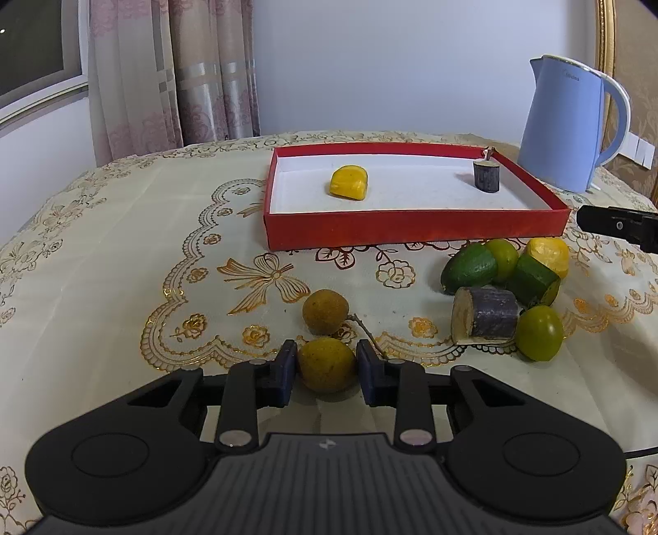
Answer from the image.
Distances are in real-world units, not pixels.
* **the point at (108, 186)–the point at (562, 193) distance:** 74.0 cm
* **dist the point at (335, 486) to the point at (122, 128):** 89.6 cm
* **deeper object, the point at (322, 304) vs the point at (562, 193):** The point at (562, 193)
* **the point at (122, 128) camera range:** 61.8 cm
